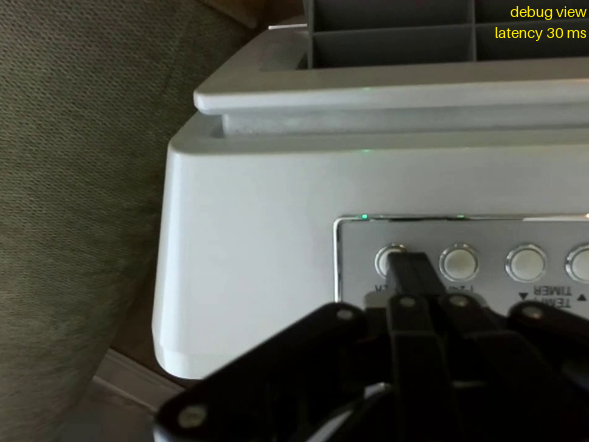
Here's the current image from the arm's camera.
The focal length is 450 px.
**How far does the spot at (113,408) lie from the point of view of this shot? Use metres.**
1.295

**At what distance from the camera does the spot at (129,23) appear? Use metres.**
0.305

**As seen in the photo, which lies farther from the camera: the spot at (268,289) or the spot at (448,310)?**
spot at (268,289)

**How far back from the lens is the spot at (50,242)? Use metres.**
0.380

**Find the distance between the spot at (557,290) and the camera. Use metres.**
0.173

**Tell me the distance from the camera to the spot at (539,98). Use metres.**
0.161

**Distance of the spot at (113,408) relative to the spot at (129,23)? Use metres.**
1.250

